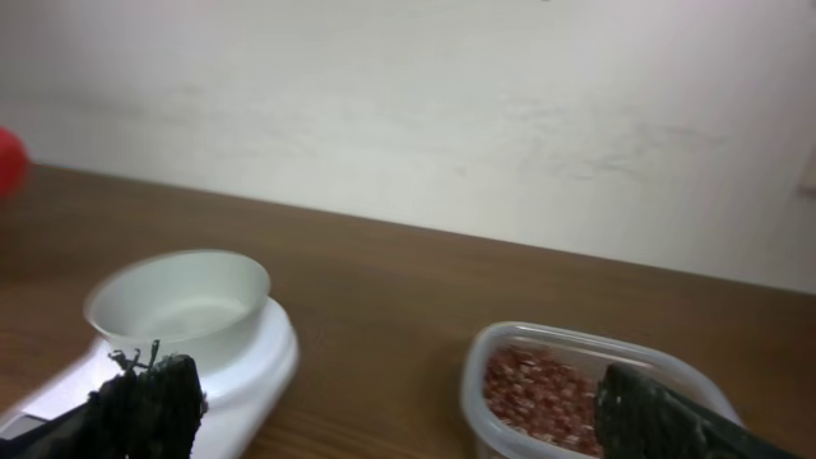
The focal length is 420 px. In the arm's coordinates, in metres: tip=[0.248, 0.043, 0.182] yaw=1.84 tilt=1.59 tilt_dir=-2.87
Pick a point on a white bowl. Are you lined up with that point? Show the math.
White bowl: pixel (185, 298)
Spot straight below the gripper: below the image
Error right in the image ≈ -0.190 m
Error up in the image ≈ 0.230 m
Image right, in the arm's axes = (cos(yaw), sin(yaw)) = (cos(1.84), sin(1.84)) = (-0.266, 0.964)
Image up, in the arm's axes = (-sin(yaw), cos(yaw)) = (-0.964, -0.266)
Move = error right · image right + error up · image up = -0.190 · (-0.266, 0.964) + 0.230 · (-0.964, -0.266) = (-0.171, -0.244) m
New position = tip + move = (0.248, 0.043) + (-0.171, -0.244) = (0.077, -0.201) m
Distance to move = √((-0.171)² + (-0.244)²) = 0.298 m
Lined up (within 0.02 m)? 0.298 ≥ 0.02, so no
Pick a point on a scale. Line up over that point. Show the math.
Scale: pixel (245, 386)
Spot straight below the gripper: below the image
Error right in the image ≈ -0.113 m
Error up in the image ≈ 0.152 m
Image right, in the arm's axes = (cos(yaw), sin(yaw)) = (cos(1.84), sin(1.84)) = (-0.266, 0.964)
Image up, in the arm's axes = (-sin(yaw), cos(yaw)) = (-0.964, -0.266)
Move = error right · image right + error up · image up = -0.113 · (-0.266, 0.964) + 0.152 · (-0.964, -0.266) = (-0.116, -0.149) m
New position = tip + move = (0.248, 0.043) + (-0.116, -0.149) = (0.132, -0.106) m
Distance to move = √((-0.116)² + (-0.149)²) = 0.189 m
Lined up before the move (within 0.02 m)? 0.189 ≥ 0.02, so no
